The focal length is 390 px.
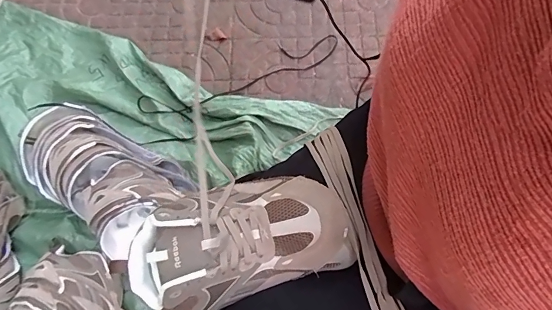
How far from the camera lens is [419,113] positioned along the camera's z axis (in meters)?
0.257

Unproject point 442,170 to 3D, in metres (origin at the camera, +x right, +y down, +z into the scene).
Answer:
(0.105, 0.010, 0.240)

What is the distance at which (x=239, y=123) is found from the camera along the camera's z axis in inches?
34.45

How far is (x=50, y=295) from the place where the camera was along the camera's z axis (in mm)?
646

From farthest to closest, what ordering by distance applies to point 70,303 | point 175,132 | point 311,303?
point 175,132
point 70,303
point 311,303

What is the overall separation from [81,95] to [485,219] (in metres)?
0.924

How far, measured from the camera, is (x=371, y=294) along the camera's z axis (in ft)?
1.344

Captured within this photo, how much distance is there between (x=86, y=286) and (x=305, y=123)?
539mm

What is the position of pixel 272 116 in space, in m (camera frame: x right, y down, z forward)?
(-0.005, -0.085, 0.887)

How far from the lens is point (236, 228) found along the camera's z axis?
430mm

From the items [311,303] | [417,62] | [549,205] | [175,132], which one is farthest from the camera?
[175,132]

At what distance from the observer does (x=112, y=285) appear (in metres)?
0.716

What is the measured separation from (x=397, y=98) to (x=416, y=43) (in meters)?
0.040

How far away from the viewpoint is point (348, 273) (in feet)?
1.493

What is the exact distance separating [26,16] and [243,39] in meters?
0.548

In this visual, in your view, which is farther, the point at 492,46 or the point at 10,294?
the point at 10,294

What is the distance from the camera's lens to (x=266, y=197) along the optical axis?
0.449 m

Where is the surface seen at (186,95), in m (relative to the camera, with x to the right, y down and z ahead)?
(-0.206, -0.138, 0.927)

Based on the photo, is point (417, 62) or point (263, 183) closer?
point (417, 62)

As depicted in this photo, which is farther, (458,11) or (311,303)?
(311,303)

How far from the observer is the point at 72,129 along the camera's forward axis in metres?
0.741

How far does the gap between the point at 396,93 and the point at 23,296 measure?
0.680m

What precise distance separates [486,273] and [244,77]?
0.829 metres
